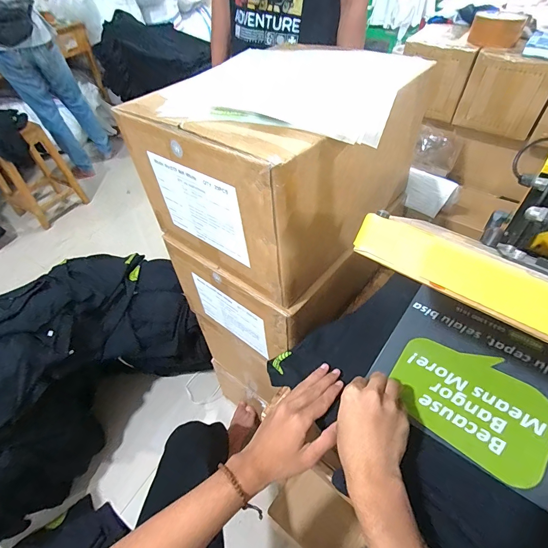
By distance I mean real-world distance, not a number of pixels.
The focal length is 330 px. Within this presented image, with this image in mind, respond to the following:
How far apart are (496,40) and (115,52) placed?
84.36 inches

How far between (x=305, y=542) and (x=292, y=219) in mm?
762

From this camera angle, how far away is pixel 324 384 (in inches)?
18.53

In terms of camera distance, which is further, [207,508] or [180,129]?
[180,129]

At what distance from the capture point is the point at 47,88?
1.812 metres

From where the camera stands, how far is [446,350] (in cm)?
51.4

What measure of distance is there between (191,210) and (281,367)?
32.1 centimetres

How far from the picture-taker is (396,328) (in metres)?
0.546

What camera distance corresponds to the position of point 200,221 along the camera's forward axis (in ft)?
1.826

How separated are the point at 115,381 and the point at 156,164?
0.848 metres

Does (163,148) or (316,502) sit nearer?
(163,148)

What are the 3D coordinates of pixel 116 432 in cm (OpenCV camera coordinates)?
(-54.5, 54.7, 114.8)

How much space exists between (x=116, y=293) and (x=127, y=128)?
0.704m

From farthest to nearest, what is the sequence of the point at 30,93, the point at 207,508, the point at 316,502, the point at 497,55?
1. the point at 30,93
2. the point at 316,502
3. the point at 497,55
4. the point at 207,508

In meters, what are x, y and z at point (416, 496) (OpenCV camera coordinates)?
(0.170, 0.265, 0.395)

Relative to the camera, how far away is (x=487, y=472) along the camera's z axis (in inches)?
15.80

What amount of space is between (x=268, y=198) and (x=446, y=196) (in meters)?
0.478

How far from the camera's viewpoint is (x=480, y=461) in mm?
410

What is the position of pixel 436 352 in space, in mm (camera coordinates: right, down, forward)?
(251, 121, 512)

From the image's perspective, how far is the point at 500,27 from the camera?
661mm

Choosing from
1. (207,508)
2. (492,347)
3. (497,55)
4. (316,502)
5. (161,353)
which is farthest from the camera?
(161,353)

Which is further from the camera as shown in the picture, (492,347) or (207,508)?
(492,347)

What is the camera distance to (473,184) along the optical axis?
2.848 ft
